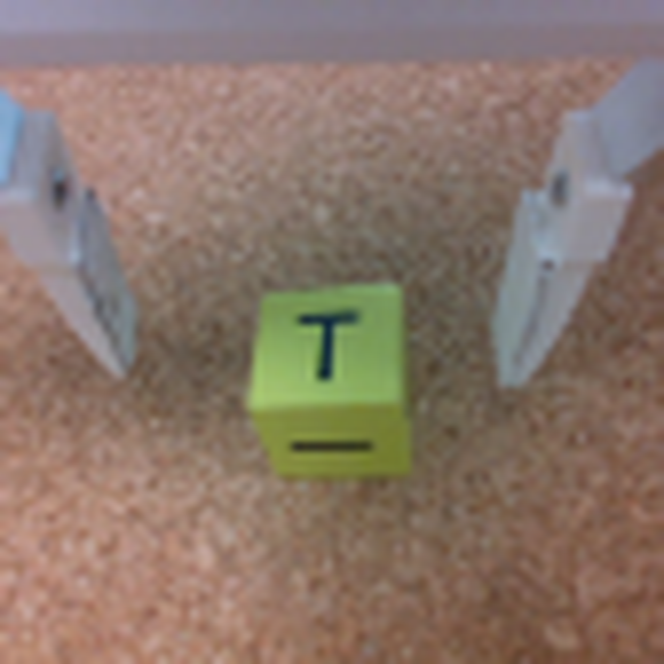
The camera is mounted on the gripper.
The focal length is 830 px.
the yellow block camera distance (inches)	7.4
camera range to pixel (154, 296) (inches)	10.3
